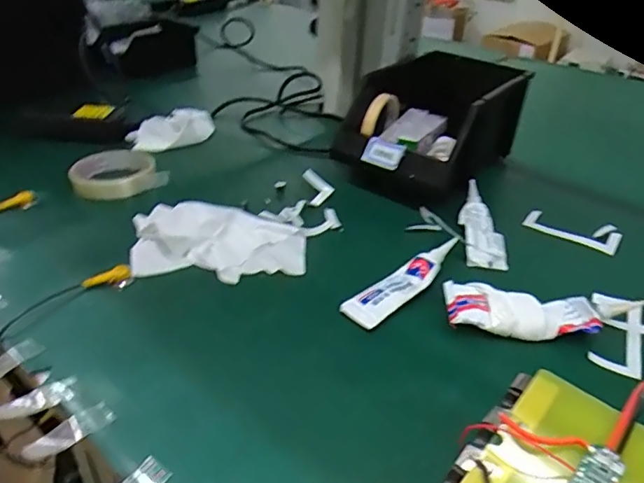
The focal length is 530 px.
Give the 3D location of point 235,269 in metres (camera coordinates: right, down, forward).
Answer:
(-0.083, 0.027, 0.514)

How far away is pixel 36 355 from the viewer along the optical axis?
16.28 inches

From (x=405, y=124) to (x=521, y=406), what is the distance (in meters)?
0.50

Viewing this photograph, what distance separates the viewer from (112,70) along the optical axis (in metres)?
0.99

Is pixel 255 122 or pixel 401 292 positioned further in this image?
pixel 255 122

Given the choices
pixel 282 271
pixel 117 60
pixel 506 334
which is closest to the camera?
pixel 506 334

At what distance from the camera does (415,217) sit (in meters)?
0.63

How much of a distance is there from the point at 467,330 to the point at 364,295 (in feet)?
0.31

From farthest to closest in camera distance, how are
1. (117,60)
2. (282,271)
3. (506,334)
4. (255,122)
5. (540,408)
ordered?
1. (117,60)
2. (255,122)
3. (282,271)
4. (506,334)
5. (540,408)

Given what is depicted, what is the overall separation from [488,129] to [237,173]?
0.31m

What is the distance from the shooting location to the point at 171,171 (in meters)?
0.65

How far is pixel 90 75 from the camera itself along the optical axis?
94.6 centimetres

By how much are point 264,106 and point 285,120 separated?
5.5 centimetres

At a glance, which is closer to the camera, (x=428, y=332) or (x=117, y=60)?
(x=428, y=332)

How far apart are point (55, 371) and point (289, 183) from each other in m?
0.35

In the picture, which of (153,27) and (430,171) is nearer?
(430,171)

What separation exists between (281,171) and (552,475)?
0.49 metres

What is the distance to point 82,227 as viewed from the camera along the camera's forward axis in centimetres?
55.2

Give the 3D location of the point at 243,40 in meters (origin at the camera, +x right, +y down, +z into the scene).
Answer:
(-0.177, -0.454, 1.207)

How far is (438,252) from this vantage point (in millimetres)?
532

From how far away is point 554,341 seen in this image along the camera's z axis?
1.483 feet

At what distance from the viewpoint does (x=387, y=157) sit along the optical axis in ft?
2.03

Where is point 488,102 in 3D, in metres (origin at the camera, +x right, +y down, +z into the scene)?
(0.194, -0.162, 0.621)
